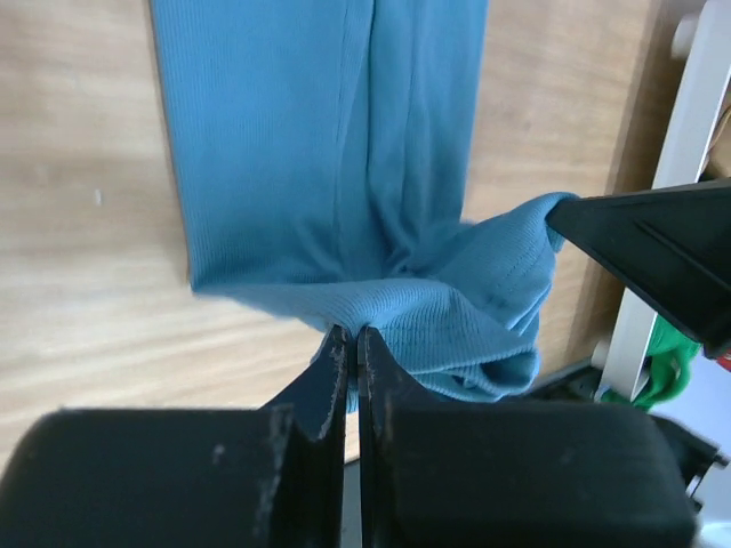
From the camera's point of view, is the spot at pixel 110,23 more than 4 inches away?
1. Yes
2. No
1
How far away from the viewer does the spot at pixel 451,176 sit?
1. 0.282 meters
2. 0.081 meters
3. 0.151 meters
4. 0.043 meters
1
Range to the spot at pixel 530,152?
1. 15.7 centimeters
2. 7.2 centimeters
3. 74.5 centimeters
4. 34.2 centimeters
4
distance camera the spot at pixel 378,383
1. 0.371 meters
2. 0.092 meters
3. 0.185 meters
2
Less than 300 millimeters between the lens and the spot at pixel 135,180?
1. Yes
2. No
1
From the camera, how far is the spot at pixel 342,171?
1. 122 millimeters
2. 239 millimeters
2
